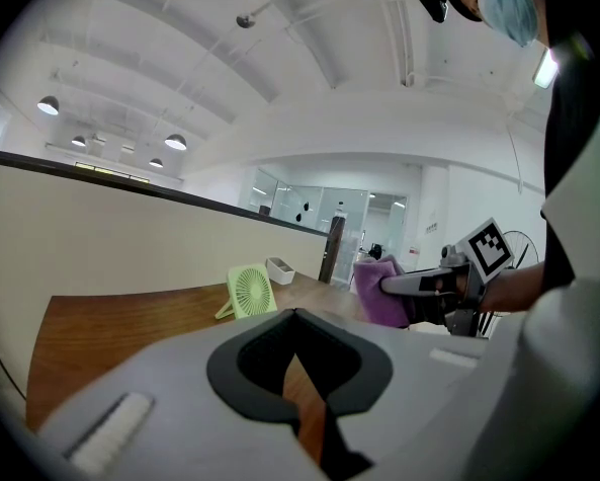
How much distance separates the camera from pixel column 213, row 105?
The camera is 2.61 m from pixel column 213, row 105.

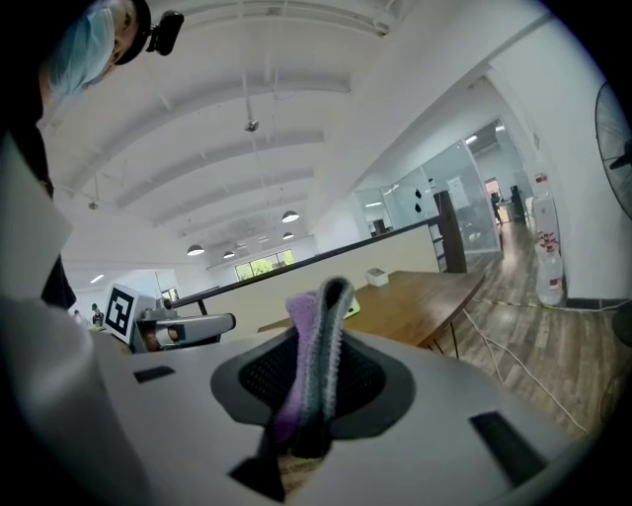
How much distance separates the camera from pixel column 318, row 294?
The camera is 0.10 m from pixel column 318, row 294.

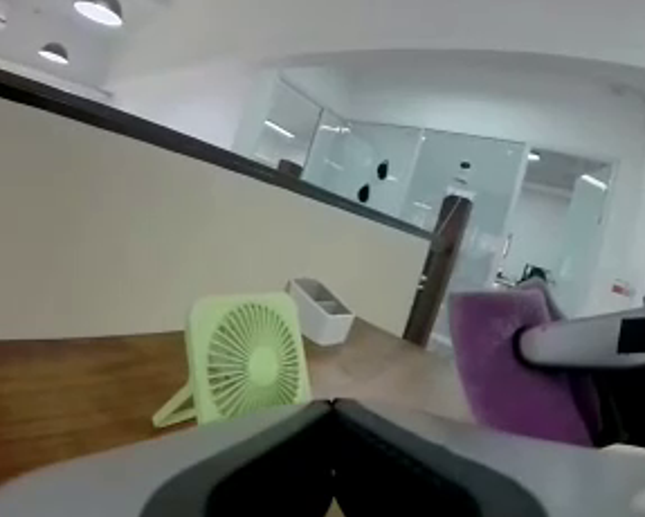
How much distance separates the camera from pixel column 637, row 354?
The camera is 0.14 m from pixel column 637, row 354.

